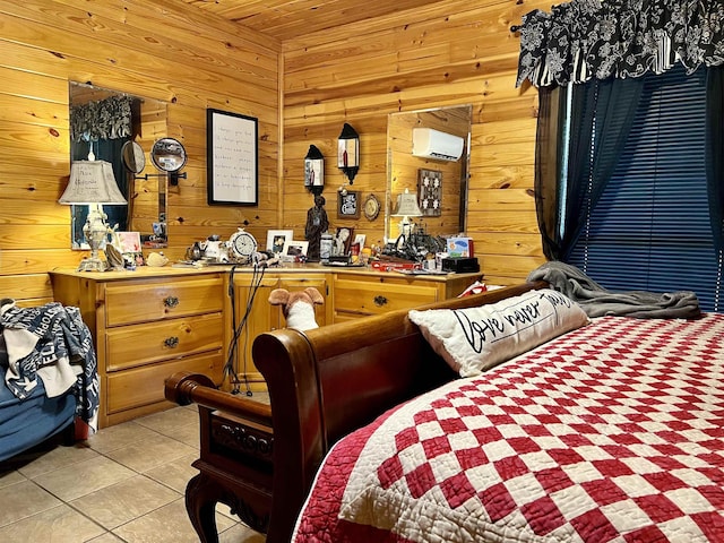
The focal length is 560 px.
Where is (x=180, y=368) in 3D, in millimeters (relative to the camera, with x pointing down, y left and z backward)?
(566, 1062, -3283)

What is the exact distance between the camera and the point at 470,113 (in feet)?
11.4

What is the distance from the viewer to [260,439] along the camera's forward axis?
143cm

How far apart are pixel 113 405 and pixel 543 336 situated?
227 cm

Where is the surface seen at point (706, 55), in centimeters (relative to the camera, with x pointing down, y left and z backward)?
(-101, -162, -264)

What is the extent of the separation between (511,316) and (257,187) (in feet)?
9.77

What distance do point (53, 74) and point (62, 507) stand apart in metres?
2.25

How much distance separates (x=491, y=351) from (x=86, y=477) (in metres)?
1.83

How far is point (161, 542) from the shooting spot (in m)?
1.88

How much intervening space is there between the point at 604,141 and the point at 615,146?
63 millimetres

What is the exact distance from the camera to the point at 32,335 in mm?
2365

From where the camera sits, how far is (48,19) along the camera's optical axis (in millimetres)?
3018

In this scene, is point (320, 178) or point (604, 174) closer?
point (604, 174)

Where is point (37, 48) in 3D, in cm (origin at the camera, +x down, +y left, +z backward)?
(-119, 172, -298)

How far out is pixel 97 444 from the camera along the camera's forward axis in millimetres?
2711

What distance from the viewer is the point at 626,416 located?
45.3 inches

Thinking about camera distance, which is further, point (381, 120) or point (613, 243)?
point (381, 120)

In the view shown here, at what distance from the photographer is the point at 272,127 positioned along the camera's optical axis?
4.36 meters

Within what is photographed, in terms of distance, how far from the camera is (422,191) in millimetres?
3639

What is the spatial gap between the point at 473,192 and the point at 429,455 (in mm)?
2684

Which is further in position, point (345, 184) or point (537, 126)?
point (345, 184)
